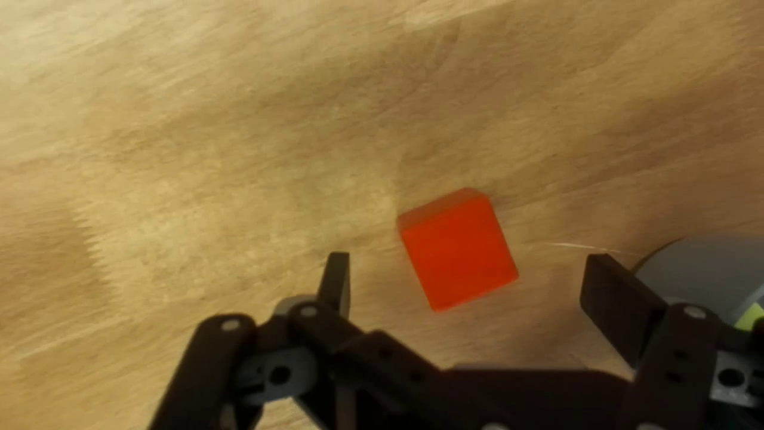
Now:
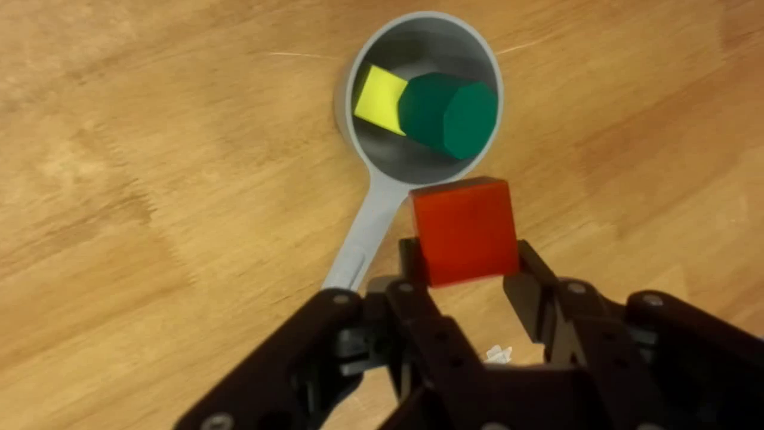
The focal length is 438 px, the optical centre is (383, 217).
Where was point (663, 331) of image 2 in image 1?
on the gripper
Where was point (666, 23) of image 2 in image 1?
out of view
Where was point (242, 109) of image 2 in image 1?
[502, 310]
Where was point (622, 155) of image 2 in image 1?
out of view
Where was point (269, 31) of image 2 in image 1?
[559, 216]
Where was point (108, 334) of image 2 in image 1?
out of view
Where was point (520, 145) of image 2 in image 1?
out of view
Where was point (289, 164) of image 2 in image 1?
hidden
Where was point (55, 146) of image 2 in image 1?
hidden
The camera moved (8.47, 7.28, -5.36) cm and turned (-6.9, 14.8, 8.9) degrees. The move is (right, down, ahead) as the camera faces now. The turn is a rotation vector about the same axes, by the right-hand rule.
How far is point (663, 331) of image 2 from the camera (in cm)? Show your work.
Same point in image 1: it moves with the camera, so can't triangulate
Depth ≈ 11.1 cm
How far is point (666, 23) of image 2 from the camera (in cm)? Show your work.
Same point in image 1: out of view, so can't triangulate
Depth ≈ 32.6 cm
